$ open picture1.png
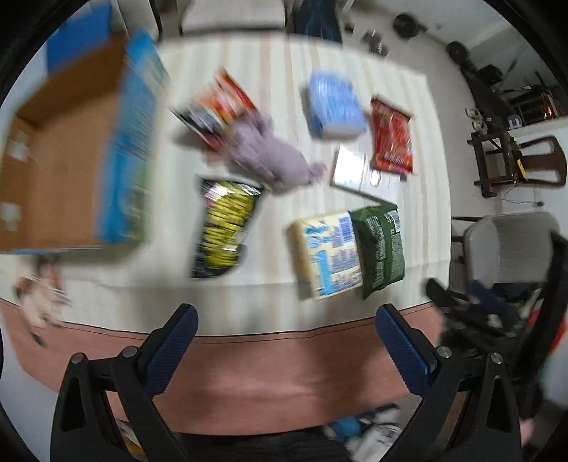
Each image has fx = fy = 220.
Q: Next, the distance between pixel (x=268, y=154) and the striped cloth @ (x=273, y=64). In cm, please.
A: approximately 14.3 cm
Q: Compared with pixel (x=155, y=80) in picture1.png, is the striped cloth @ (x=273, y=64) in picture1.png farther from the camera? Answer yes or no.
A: yes
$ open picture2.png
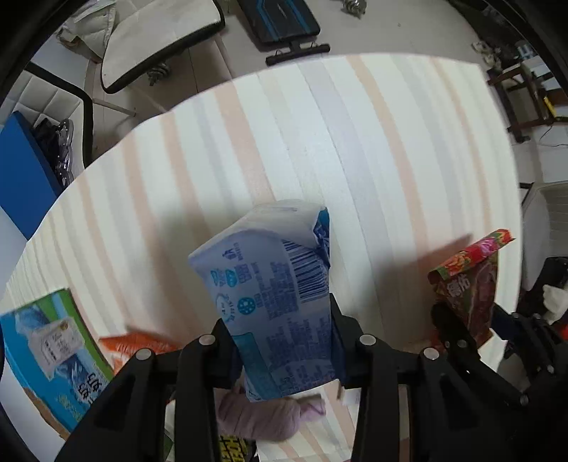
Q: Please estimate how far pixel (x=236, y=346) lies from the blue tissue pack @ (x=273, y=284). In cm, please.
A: approximately 3.1 cm
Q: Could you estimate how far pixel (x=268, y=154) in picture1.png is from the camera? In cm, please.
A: approximately 20.2 cm
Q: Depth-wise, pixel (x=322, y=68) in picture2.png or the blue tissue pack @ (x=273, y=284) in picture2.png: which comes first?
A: the blue tissue pack @ (x=273, y=284) in picture2.png
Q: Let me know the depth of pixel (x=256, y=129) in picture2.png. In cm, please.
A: approximately 10.9 cm
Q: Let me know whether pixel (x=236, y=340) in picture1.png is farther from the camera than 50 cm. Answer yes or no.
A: no
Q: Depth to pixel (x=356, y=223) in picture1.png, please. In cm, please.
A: approximately 23.8 cm
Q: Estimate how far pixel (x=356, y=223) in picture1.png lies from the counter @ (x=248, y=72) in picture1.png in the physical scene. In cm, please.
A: approximately 23.2 cm
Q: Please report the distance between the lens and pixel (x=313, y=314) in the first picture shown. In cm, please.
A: approximately 24.0 cm
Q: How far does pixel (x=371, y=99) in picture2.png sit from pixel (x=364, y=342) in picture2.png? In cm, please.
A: approximately 13.1 cm
